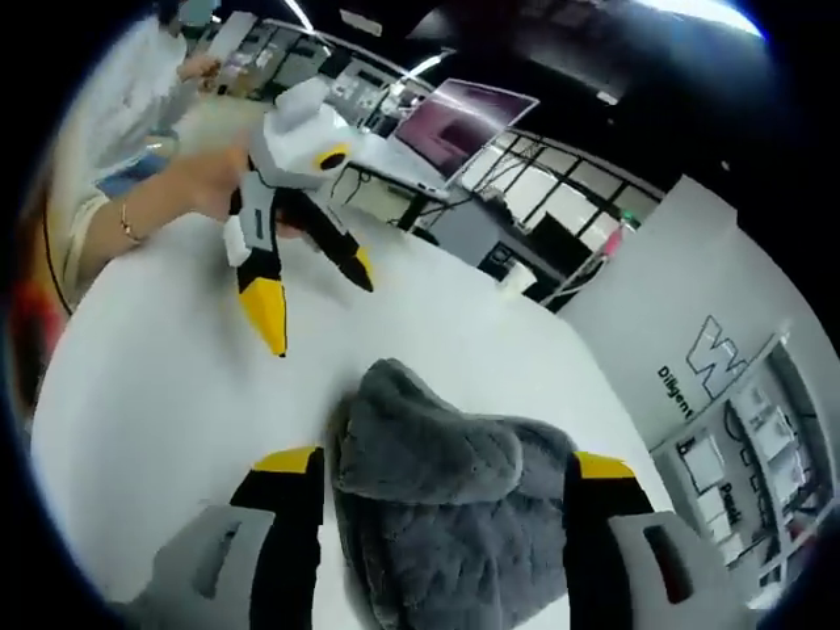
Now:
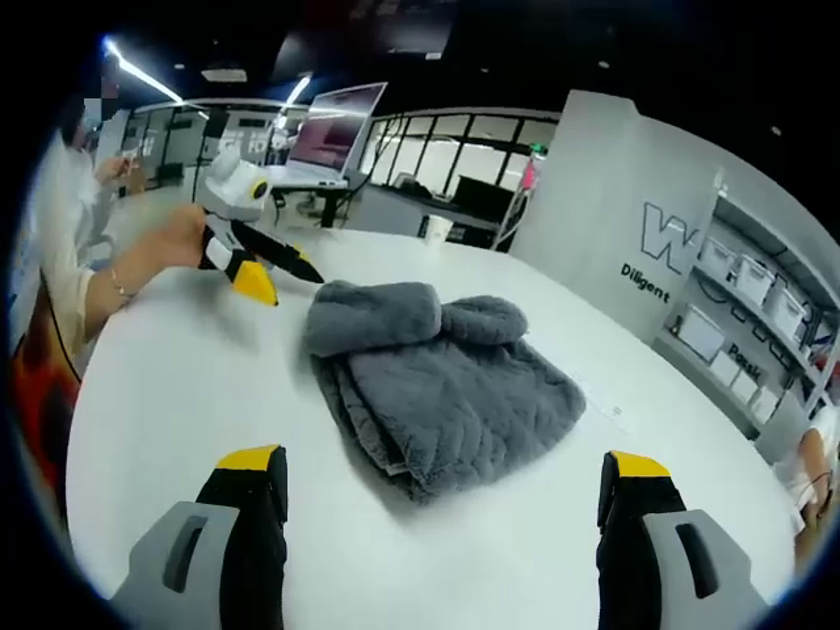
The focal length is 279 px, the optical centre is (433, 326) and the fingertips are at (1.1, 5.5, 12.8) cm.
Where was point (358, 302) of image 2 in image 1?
[423, 444]
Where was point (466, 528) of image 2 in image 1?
out of view
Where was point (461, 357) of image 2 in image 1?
[506, 516]
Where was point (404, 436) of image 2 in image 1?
[417, 608]
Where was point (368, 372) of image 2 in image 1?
[401, 535]
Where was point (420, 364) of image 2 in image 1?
[464, 528]
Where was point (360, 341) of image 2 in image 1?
[405, 497]
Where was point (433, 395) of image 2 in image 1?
[471, 585]
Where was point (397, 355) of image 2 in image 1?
[442, 513]
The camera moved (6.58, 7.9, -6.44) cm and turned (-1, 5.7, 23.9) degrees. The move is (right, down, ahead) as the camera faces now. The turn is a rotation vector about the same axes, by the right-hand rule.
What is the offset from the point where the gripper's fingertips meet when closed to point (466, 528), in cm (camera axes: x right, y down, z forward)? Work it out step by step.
Match in image 1: out of view, so can't triangulate
Depth ≈ 15.0 cm
Right of the camera ≈ 2.2 cm
Down from the camera ≈ 13.5 cm
Offset = (right, down, depth) - fingertips = (2.2, 13.5, 15.0) - (1.1, 5.5, 12.8) = (1.1, 8.0, 2.2) cm
Between the fingers? no
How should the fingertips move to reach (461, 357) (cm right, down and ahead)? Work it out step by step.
Match in image 1: (506, 516)
Lens distortion: too large to triangulate
Depth ≈ 25.9 cm
Right of the camera = (x - centre x) * depth / focal length = (461 - 433) * 25.9 / 279 = 2.6 cm
Down from the camera = (y - centre y) * depth / focal length = (357 - 326) * 25.9 / 279 = 2.9 cm
Offset = (right, down, depth) - fingertips = (2.6, 2.9, 25.9) - (1.1, 5.5, 12.8) = (1.5, -2.6, 13.1) cm
Between the fingers? no
